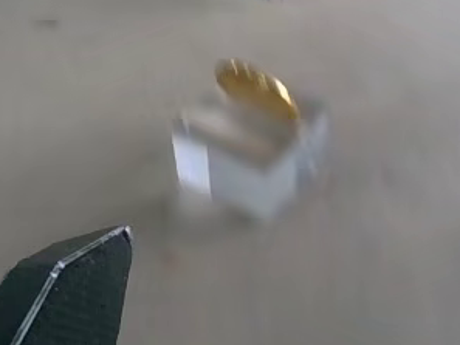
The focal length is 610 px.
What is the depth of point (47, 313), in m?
0.071
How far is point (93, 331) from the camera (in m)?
0.085
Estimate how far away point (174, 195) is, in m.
0.187
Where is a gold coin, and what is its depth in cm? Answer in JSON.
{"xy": [254, 88], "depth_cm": 18.0}
